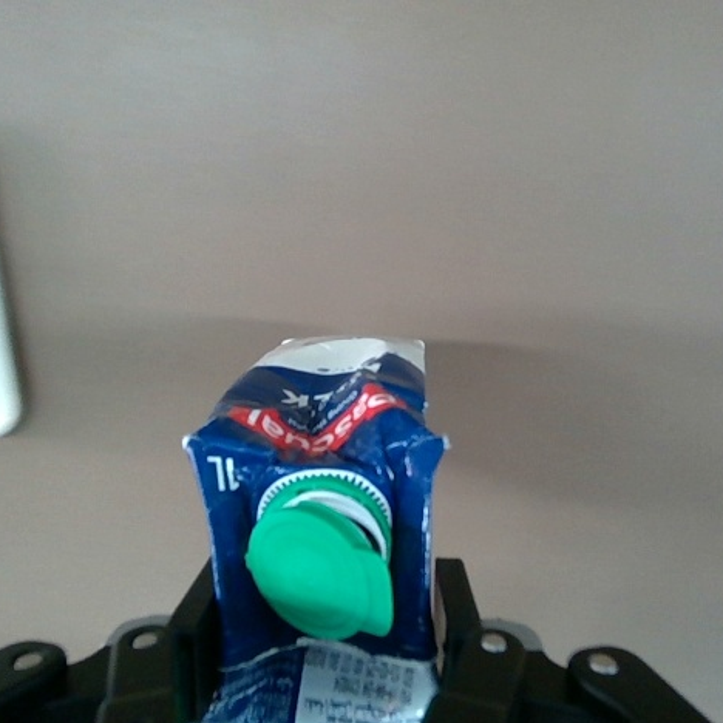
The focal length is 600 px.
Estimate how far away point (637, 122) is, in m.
0.352
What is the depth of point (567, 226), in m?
0.374
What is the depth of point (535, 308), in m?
0.392
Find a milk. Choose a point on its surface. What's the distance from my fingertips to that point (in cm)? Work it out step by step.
Where the fingertips would meet: pixel (339, 590), depth: about 16.4 cm
Milk: pixel (322, 465), depth: about 12.7 cm
Ahead = object depth - fingertip depth = 12.7 - 16.4 = -3.7 cm
Right of the fingertips: about -0.1 cm
Down from the fingertips: about -4.0 cm
Distance = sqrt(ahead^2 + right^2 + down^2) = sqrt((-3.7)^2 + (-0.1)^2 + (-4.0)^2) = 5.4 cm
